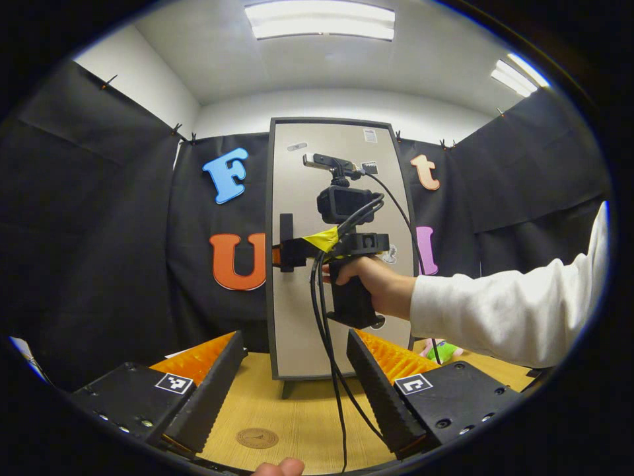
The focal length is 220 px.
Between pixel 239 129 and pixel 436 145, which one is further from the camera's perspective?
pixel 239 129

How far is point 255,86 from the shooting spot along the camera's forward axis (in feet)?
4.940

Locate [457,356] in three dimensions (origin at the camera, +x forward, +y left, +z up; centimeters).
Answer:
(50.5, -50.4, -46.3)

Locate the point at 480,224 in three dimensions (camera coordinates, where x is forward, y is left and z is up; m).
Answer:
(1.000, -0.997, 0.095)

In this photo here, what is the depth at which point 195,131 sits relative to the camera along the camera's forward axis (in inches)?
59.48

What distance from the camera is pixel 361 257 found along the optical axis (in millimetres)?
279

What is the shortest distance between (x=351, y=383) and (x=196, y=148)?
1.520 m

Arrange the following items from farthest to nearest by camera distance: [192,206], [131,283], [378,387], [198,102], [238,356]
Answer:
[198,102] → [192,206] → [131,283] → [238,356] → [378,387]

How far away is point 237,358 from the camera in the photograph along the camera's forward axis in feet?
0.394

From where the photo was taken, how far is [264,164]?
3.426 feet

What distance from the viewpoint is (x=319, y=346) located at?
460 mm

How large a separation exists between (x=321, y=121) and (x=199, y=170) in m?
0.801

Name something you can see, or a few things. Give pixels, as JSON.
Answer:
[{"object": "coaster", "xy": [257, 437]}]

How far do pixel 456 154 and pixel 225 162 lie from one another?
1455mm

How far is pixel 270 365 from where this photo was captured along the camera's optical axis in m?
0.694

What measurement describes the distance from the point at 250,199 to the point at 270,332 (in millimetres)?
747

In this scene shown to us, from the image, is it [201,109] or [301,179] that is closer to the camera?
[301,179]

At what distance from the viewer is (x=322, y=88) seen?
158.8cm
